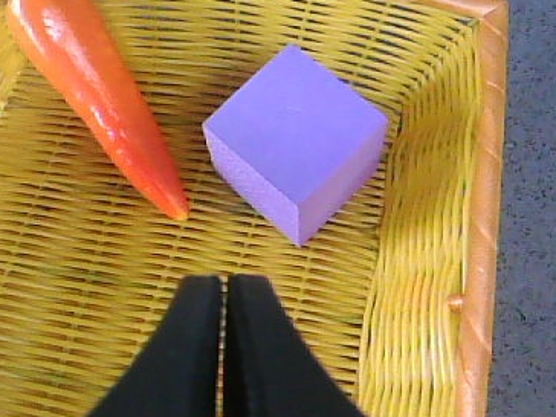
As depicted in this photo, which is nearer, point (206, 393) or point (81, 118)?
point (206, 393)

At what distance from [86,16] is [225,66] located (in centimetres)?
8.2

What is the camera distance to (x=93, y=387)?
357 mm

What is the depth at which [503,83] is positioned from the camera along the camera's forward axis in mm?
351

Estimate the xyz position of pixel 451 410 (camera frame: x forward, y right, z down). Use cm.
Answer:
(30.6, 6.6, 7.7)

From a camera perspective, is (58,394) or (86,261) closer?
(58,394)

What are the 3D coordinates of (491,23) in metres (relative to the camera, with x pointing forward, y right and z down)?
(0.362, 0.101, -0.088)

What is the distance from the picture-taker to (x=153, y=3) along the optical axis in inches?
15.20

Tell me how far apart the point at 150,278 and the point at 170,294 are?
13 millimetres

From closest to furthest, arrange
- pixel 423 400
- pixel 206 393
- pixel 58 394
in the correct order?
pixel 206 393 → pixel 423 400 → pixel 58 394

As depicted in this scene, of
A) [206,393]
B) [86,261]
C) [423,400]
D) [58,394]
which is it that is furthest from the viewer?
[86,261]

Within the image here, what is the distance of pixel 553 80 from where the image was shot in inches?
16.78

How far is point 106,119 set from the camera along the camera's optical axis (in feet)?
1.196

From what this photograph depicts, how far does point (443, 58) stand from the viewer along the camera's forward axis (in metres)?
0.378

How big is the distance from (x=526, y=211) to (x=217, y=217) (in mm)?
158

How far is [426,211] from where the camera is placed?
356 millimetres

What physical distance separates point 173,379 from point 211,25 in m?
0.331

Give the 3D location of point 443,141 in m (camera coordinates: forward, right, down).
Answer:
(0.363, 0.078, -0.032)

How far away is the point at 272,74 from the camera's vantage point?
343mm

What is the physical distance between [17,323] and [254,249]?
0.122 meters

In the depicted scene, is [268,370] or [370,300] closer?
[268,370]

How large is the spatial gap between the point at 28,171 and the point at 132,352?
11.1 cm

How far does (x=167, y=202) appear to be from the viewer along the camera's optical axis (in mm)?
372
